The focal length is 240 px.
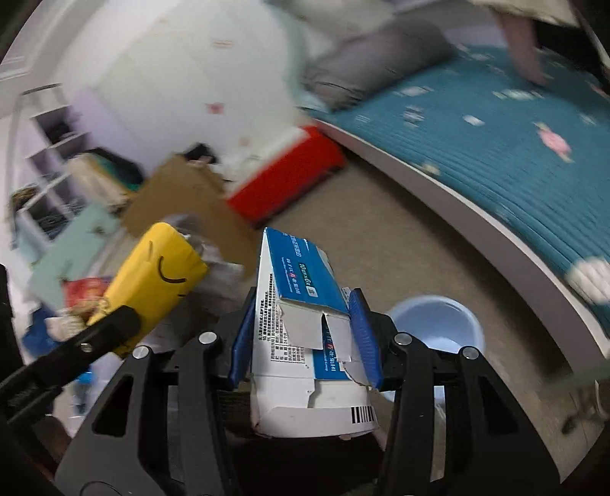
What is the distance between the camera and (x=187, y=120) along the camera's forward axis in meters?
1.410

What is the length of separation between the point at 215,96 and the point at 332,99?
0.910 meters

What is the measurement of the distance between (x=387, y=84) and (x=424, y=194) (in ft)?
2.398

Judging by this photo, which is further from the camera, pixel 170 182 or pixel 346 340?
pixel 170 182

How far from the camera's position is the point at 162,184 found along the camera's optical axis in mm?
973

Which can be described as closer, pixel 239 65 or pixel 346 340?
pixel 346 340

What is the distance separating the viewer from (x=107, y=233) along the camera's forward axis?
0.994m

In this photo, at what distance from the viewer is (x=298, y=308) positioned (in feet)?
0.347

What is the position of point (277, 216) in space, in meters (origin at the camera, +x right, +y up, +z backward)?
(-0.204, 0.133, -1.657)

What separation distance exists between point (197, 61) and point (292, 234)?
1410 millimetres

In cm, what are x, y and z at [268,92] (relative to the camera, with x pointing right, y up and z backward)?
(-27.4, 101.6, -144.6)

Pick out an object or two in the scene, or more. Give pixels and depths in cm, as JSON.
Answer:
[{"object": "pale blue bin", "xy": [439, 324], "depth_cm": 51.7}, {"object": "yellow wrapper", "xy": [160, 275], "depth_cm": 12.4}]

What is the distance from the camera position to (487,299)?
0.555 m

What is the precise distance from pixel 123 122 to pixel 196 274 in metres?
1.948

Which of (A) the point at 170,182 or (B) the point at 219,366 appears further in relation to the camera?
(A) the point at 170,182

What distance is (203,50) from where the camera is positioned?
114.4 centimetres

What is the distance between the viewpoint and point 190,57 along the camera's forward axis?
1151 mm

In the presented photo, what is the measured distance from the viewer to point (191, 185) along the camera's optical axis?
1147mm
